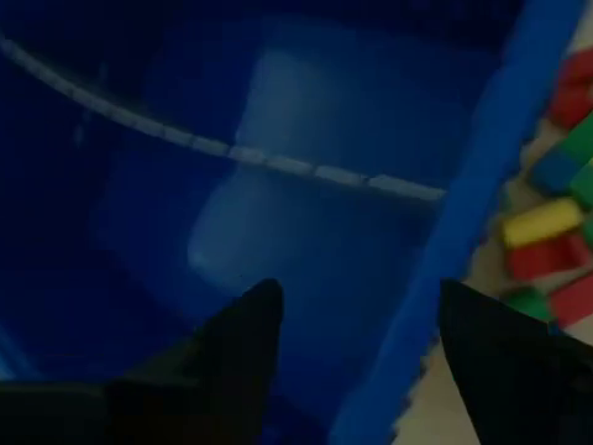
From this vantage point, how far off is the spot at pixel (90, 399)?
3.5 centimetres.

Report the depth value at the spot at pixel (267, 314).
8.7 centimetres.

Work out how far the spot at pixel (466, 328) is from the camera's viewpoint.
8.3 centimetres.

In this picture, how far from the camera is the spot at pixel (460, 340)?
8.6 centimetres.

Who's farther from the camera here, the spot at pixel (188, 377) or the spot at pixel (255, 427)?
The spot at pixel (255, 427).

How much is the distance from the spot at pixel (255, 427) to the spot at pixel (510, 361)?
5.1 centimetres.

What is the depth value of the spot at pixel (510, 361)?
6.9 centimetres.

